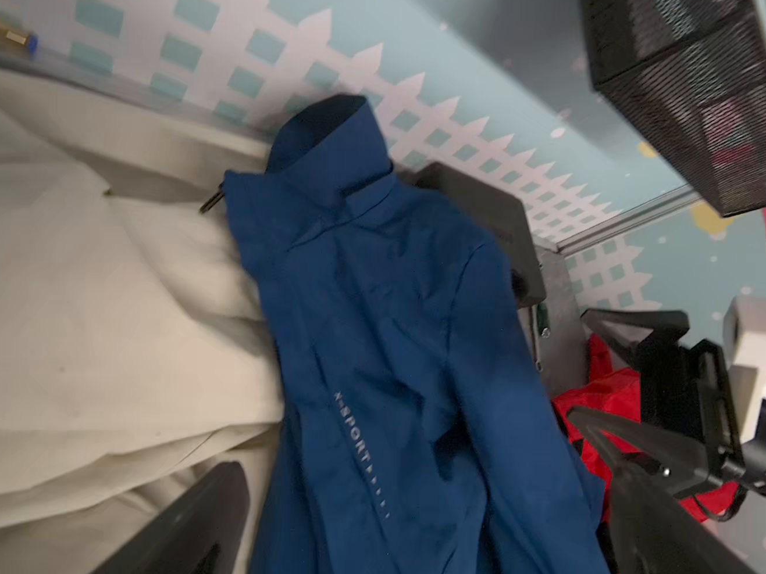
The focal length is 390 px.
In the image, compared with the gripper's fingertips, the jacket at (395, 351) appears higher.
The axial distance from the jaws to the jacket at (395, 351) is 0.221 m.
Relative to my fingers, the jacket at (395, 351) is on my left.
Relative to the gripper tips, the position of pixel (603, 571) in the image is lower.
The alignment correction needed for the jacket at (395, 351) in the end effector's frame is 0.028 m left and 0.135 m down.
